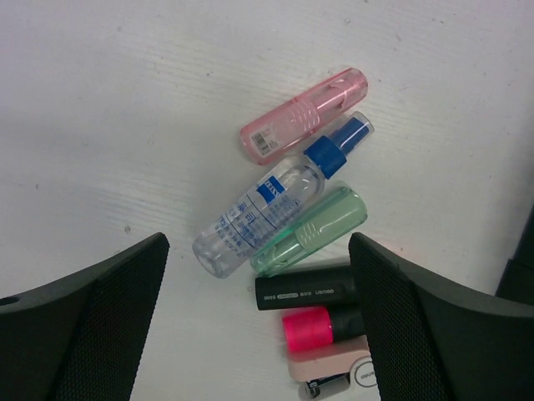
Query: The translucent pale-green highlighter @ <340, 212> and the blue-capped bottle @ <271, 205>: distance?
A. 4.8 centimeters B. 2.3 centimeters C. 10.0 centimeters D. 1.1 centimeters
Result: A
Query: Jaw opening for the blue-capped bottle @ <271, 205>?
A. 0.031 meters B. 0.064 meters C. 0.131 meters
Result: A
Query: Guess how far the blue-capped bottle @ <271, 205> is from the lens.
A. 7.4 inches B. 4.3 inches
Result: A
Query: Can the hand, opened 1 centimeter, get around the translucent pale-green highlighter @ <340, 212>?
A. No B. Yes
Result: A
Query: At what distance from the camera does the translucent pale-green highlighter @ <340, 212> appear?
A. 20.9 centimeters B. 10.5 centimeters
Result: A
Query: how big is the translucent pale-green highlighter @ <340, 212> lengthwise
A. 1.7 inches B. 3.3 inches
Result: B
